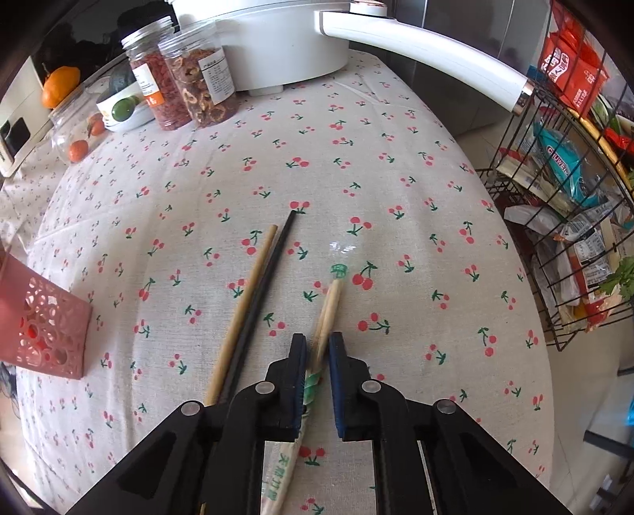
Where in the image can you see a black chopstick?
(270, 273)

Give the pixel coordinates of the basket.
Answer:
(52,337)

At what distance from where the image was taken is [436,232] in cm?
15.1

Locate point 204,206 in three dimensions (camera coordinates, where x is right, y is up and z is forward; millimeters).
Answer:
(-88, 56, 167)

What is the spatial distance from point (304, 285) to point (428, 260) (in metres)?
0.08

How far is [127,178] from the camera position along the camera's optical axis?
188 millimetres

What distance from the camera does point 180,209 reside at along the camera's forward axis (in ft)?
0.55

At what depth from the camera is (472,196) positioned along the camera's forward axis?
161 millimetres

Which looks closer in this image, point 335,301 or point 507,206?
point 335,301

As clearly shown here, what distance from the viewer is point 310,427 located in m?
0.11

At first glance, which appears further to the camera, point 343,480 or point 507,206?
point 507,206

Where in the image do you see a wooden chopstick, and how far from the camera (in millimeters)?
(250, 289), 139 millimeters

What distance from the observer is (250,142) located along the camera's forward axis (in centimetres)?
19.2

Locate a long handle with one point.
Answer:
[428,52]

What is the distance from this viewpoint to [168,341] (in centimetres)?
13.0

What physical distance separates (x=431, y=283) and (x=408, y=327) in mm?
32

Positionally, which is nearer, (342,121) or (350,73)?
(342,121)

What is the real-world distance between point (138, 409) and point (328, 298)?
0.485 feet

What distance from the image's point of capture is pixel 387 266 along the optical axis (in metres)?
0.14

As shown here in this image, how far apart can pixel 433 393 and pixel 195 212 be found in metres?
0.20

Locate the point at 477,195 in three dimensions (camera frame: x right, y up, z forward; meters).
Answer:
(0.130, 0.068, 0.162)
